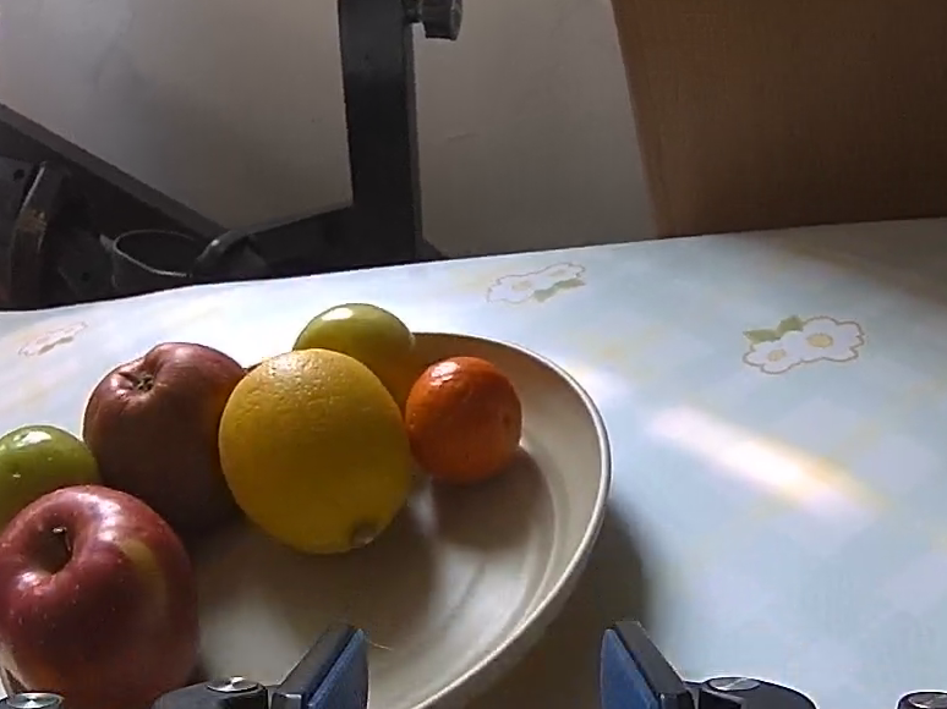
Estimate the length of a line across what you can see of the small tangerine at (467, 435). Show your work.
Actual size ≈ 3.9 cm
Edges: (449, 357), (478, 482)
Size in pixels = √((478 − 449)² + (482 − 357)²) = 128 px
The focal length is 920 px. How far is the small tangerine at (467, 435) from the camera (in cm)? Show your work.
Distance from the camera = focal length × actual size ÷ size in pixels = 920 × 3.9 ÷ 128 = 28.0 cm
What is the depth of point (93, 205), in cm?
91.1
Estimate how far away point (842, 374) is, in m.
0.299
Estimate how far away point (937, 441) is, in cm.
25.6
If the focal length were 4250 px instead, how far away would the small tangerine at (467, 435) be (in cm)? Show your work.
Distance from the camera = focal length × actual size ÷ size in pixels = 4250 × 3.9 ÷ 128 = 129.5 cm
